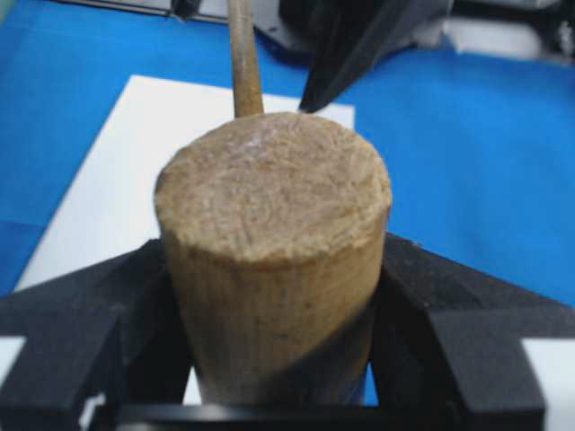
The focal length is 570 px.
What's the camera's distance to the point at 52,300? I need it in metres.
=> Depth: 0.097 m.
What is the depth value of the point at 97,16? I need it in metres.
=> I'd estimate 0.657 m.
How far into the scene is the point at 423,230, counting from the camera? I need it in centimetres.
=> Estimated at 46.3 cm.
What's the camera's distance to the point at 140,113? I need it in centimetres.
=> It's 53.4 cm away.
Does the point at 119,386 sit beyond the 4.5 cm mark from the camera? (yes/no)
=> Yes
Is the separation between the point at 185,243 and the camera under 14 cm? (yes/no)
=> Yes
